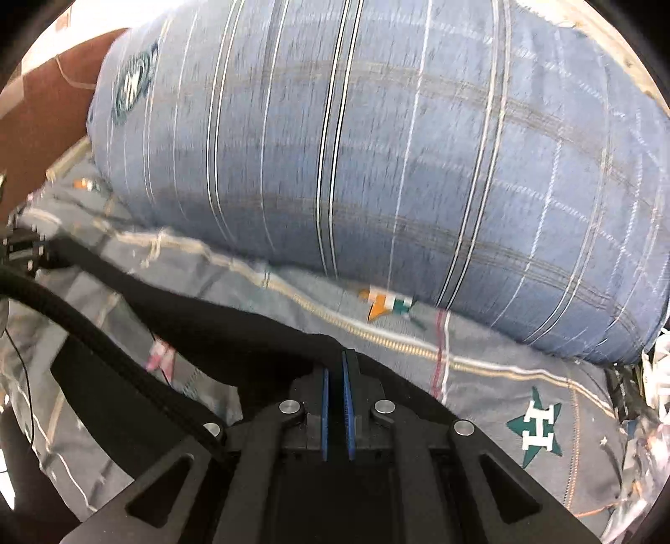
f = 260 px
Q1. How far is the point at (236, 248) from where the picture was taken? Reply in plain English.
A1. The camera sees the point at (236, 248) at a depth of 35.5 cm.

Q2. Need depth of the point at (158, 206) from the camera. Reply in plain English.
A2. The image puts the point at (158, 206) at a depth of 34.4 cm.

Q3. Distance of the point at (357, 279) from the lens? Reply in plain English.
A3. From the lens, the point at (357, 279) is about 32.5 cm away.

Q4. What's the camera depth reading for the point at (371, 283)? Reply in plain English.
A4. The point at (371, 283) appears at a camera distance of 32.3 cm.

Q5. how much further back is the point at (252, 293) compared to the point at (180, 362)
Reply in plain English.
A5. The difference in camera distance, the point at (252, 293) minus the point at (180, 362), is 7.1 cm.

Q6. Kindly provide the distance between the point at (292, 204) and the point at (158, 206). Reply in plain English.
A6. Measured in 3D, the distance from the point at (292, 204) to the point at (158, 206) is 25.6 cm.

